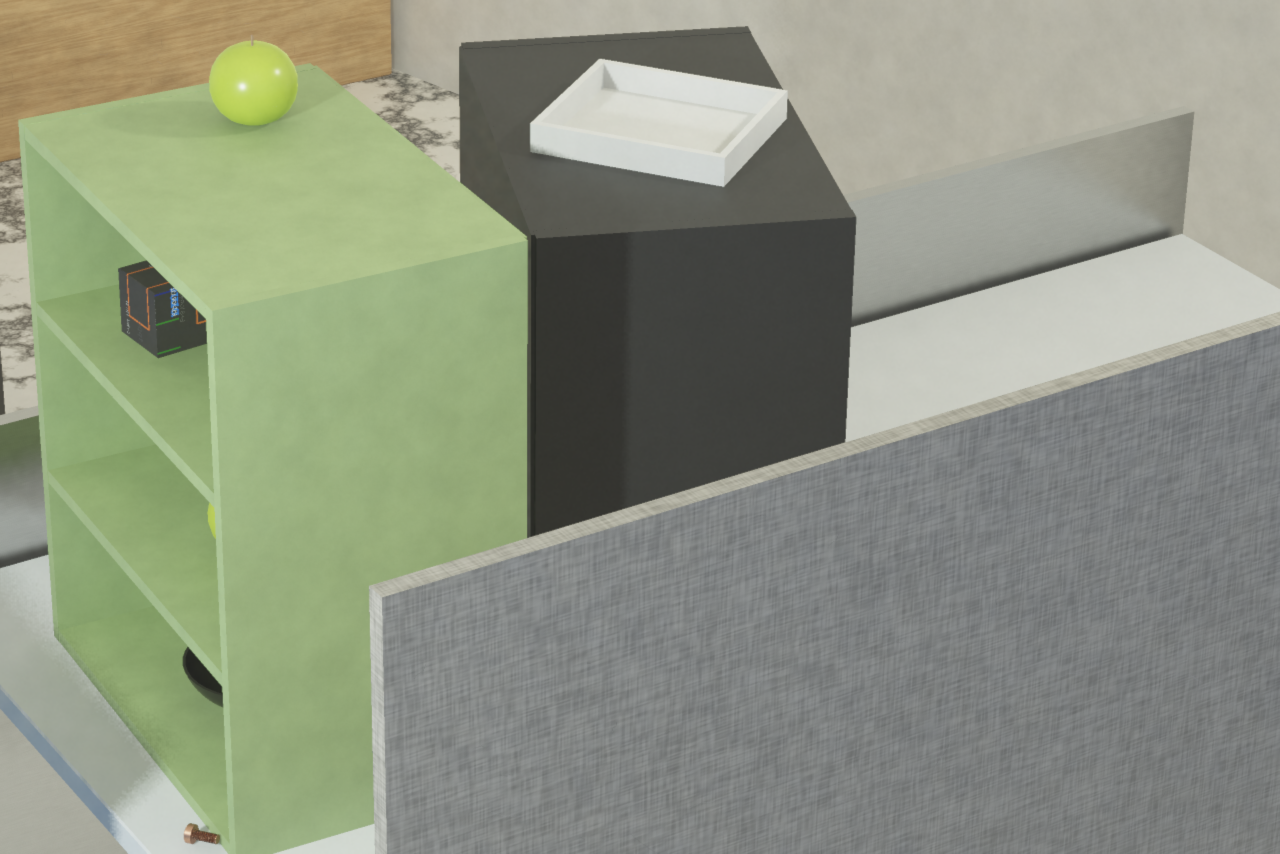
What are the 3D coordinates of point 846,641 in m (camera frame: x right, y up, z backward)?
(0.174, -0.181, -3.088)

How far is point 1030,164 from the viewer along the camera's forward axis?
4442 millimetres

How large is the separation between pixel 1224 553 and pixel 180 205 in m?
0.99

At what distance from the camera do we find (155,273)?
344.2cm

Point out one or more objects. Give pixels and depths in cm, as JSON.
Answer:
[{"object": "bolt", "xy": [199, 835], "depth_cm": 340.2}]

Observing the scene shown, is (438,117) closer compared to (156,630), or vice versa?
(156,630)

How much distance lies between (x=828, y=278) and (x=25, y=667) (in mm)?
910

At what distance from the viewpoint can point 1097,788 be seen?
3.35 metres

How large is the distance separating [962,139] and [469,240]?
9.585 ft

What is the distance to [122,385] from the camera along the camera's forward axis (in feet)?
11.12

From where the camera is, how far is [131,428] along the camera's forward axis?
3653 mm

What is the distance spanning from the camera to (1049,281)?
4493 mm

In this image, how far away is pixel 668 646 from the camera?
297.6 centimetres

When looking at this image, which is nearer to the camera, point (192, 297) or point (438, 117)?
point (192, 297)

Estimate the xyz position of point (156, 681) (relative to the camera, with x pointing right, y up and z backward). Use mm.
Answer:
(-479, -252, -3631)

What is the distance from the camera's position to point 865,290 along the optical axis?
437.8cm

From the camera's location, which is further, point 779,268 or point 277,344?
point 779,268

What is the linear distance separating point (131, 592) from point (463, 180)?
0.55m
